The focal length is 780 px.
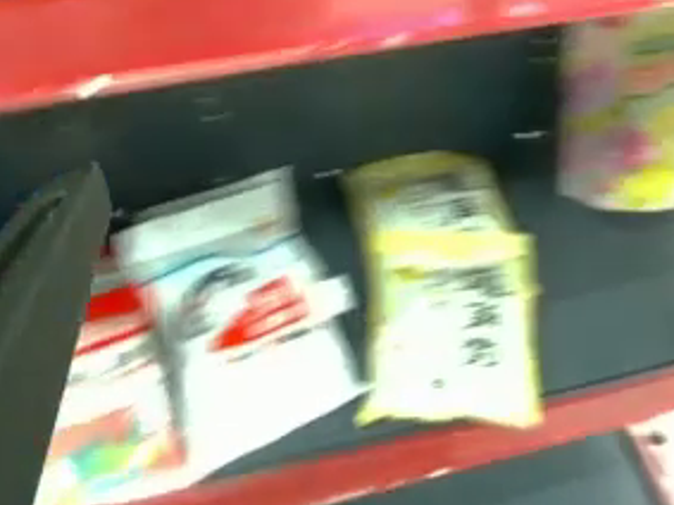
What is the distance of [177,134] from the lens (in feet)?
2.270

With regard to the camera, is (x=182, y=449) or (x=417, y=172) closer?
(x=182, y=449)

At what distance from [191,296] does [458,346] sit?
215 millimetres

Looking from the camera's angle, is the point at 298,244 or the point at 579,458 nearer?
the point at 298,244

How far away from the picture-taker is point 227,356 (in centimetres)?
60.6

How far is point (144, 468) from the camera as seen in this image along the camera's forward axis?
1.879 feet

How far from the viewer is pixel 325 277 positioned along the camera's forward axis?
2.272 feet

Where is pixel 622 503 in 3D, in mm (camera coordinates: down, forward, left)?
(306, 949, -348)

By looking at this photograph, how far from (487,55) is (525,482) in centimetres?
53.9

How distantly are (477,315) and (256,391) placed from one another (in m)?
0.189

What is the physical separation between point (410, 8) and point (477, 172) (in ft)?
1.554

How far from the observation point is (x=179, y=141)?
2.293 ft

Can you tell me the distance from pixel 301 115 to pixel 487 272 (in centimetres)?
21.9

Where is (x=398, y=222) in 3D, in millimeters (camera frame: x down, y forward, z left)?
(-27, 715, -57)

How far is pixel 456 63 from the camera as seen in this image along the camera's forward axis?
70.8 centimetres

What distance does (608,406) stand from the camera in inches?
25.10

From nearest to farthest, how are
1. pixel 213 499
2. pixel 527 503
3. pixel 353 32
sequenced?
pixel 353 32 → pixel 213 499 → pixel 527 503

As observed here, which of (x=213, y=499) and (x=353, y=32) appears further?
(x=213, y=499)

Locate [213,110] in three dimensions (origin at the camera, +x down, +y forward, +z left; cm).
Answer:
(-12.4, 68.4, 10.8)

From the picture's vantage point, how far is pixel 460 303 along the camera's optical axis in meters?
0.649

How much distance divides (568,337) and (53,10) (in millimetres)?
507

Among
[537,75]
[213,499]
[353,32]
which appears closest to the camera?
[353,32]

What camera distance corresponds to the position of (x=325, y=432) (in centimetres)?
59.7
